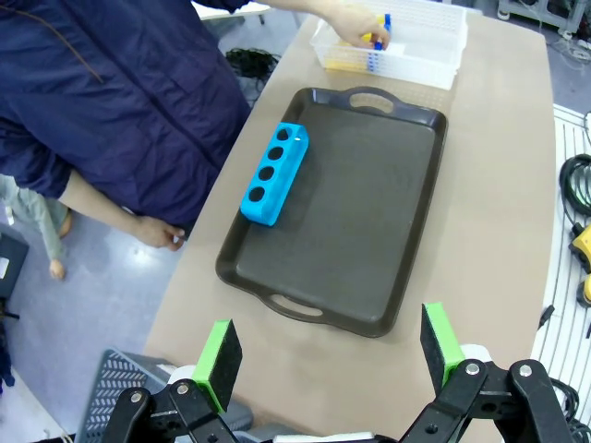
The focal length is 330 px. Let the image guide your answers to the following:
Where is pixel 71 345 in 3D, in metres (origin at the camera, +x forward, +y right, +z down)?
(1.653, -1.405, 0.736)

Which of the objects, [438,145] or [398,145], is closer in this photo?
[438,145]

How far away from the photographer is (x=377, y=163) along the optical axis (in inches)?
21.35

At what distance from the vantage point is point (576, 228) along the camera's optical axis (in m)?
0.52

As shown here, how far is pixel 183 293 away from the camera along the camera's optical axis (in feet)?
1.80

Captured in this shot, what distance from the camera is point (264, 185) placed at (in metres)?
0.51

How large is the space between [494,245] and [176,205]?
0.62m

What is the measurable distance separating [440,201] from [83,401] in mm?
2101

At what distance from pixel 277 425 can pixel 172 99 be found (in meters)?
0.57

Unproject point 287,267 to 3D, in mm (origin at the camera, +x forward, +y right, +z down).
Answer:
(518, -16, 62)

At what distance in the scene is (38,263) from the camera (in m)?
1.98

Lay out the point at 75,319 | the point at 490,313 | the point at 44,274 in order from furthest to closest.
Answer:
the point at 44,274 > the point at 75,319 > the point at 490,313

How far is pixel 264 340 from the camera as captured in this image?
490 mm

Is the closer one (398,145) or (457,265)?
(457,265)

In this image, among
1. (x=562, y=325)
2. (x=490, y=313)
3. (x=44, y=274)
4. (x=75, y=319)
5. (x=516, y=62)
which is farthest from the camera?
(x=44, y=274)

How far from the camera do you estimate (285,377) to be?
1.519ft

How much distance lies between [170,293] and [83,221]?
1887 mm

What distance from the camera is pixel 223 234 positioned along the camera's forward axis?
569 millimetres

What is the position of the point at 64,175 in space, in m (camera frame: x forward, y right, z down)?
(0.521, -0.442, -0.097)

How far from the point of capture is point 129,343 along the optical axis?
155.9 centimetres

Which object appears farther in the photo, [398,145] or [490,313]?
[398,145]

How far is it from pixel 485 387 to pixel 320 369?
1.335 ft

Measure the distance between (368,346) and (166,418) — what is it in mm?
406
